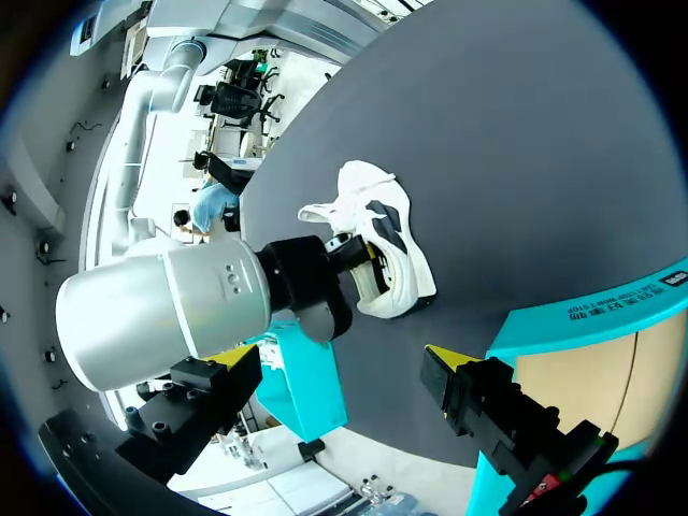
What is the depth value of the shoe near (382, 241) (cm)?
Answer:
around 30.5 cm
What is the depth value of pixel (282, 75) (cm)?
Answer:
around 247.3 cm
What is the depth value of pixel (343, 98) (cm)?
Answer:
around 46.1 cm
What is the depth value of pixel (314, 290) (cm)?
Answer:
around 21.7 cm
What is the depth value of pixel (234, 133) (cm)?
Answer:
around 348.1 cm
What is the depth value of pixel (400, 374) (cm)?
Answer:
around 38.9 cm
